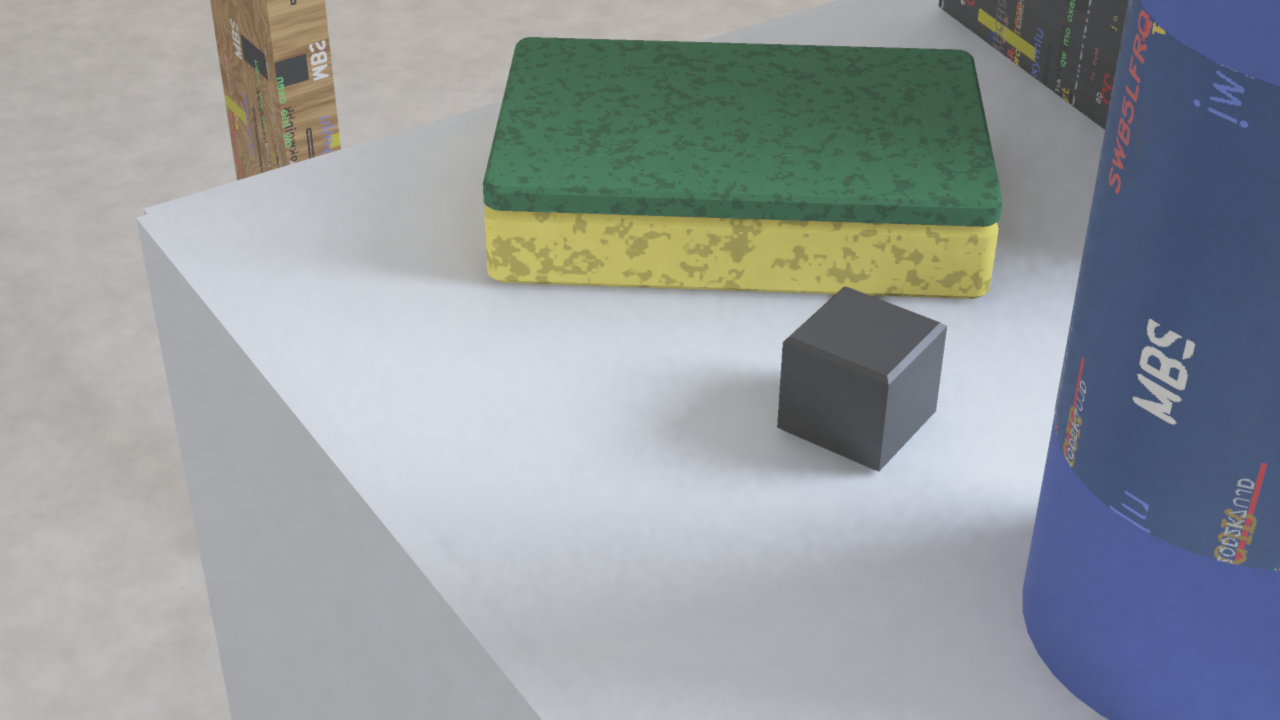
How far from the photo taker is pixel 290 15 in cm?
151.7

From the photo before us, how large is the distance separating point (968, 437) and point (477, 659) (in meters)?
0.106

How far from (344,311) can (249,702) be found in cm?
14.7

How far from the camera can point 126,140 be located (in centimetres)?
289.1

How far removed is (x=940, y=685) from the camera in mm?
296

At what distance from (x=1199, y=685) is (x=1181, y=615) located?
14mm

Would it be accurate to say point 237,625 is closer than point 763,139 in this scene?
No

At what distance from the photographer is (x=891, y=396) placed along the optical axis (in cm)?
32.9

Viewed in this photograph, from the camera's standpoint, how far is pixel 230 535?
1.423ft

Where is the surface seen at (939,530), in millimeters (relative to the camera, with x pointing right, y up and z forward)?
(54, -31, 327)

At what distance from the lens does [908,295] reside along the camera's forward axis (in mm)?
385

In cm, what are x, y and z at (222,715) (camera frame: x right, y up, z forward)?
(-44.3, -37.7, 191.9)

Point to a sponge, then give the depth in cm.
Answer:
(742, 169), 38.0 cm

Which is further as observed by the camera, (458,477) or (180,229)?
(180,229)

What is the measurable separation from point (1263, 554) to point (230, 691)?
318 mm

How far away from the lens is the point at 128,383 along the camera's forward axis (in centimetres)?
238.1

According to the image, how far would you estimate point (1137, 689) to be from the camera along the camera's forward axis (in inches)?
11.15

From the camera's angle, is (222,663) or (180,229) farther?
(222,663)
